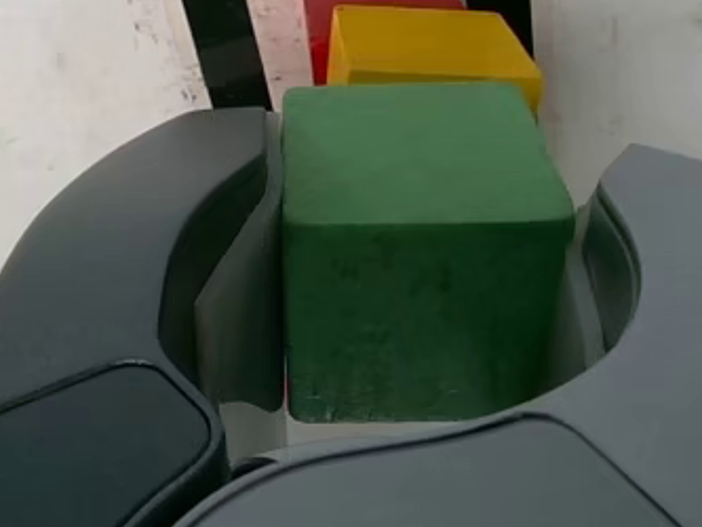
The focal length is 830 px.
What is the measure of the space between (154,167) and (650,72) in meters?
0.20

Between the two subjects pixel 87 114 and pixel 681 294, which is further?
pixel 87 114

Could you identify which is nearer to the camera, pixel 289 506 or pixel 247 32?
pixel 289 506

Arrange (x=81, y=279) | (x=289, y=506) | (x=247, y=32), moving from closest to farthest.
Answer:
(x=289, y=506) → (x=81, y=279) → (x=247, y=32)

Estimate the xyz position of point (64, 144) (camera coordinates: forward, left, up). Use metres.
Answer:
(0.253, 0.092, 0.038)

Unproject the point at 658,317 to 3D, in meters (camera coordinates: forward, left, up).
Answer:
(0.078, -0.028, -0.005)

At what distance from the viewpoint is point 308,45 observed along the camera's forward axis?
24.2 cm

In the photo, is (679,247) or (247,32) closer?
(679,247)

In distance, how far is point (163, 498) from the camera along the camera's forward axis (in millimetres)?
66

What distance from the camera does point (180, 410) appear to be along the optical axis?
0.237 feet

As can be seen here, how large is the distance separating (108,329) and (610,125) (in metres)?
0.22

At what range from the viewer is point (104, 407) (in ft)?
0.24

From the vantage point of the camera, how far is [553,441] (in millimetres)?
67

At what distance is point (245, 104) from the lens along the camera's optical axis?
0.826ft

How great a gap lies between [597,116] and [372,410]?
0.591ft

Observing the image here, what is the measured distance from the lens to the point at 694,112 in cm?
26.9

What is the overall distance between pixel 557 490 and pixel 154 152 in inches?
2.54

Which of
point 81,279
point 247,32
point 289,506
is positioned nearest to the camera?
point 289,506

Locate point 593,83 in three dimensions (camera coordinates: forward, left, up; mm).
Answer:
(260, -74, 55)

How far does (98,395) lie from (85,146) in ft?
0.65

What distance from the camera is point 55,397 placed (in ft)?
0.24

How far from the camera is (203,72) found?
0.800ft
